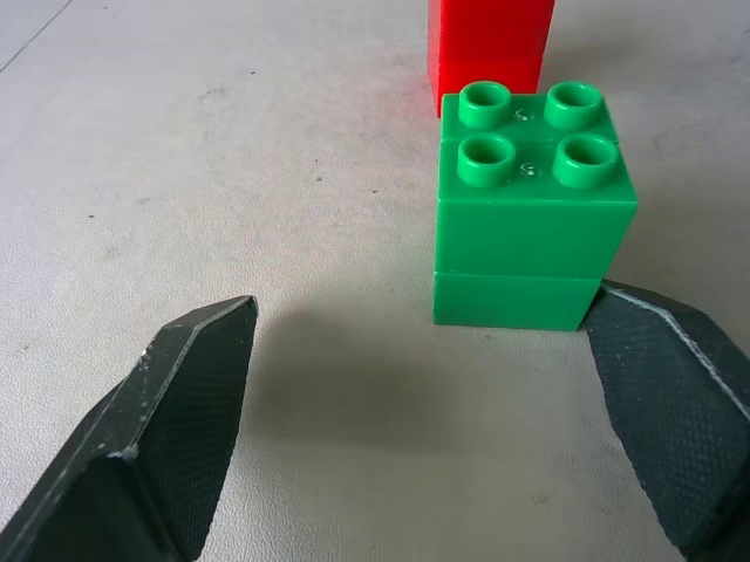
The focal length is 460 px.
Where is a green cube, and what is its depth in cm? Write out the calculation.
Pixel: (493, 301)
Edge pixels: (433, 299), (589, 305)
Size in pixels = √((589 − 433)² + (305 − 299)²) = 156 px
Actual size ≈ 3.0 cm
Distance = focal length × actual size ÷ size in pixels = 460 × 3.0 ÷ 156 = 8.8 cm
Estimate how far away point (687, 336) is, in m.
0.066
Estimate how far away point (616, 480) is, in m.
0.082
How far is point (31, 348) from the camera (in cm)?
10.6
